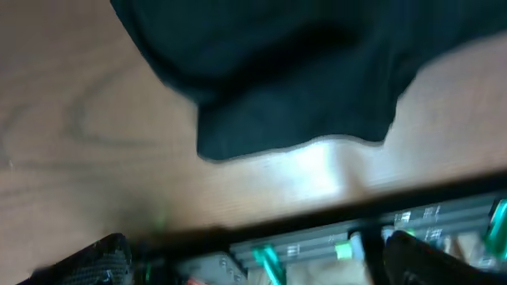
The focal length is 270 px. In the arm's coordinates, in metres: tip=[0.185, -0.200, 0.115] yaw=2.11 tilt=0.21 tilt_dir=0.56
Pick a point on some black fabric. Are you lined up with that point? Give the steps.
Black fabric: pixel (293, 70)
Going straight down, the gripper lands at: (257, 96)
Gap right in the picture ≈ 0.025 m
Gap up in the picture ≈ 0.016 m
Picture right, in the arm's axes = (cos(yaw), sin(yaw)) = (cos(2.11), sin(2.11)) = (-0.513, 0.858)
Picture up, in the arm's axes = (-sin(yaw), cos(yaw)) = (-0.858, -0.513)
Move = gap right × picture right + gap up × picture up = 0.025 × (-0.513, 0.858) + 0.016 × (-0.858, -0.513) = (-0.027, 0.013) m
Target = tip + move = (0.185, -0.200) + (-0.027, 0.013) = (0.158, -0.187) m
Distance to move = √((-0.027)² + 0.013²) = 0.030 m
Lined up (within 0.02 m)? 0.030 ≥ 0.02, so no
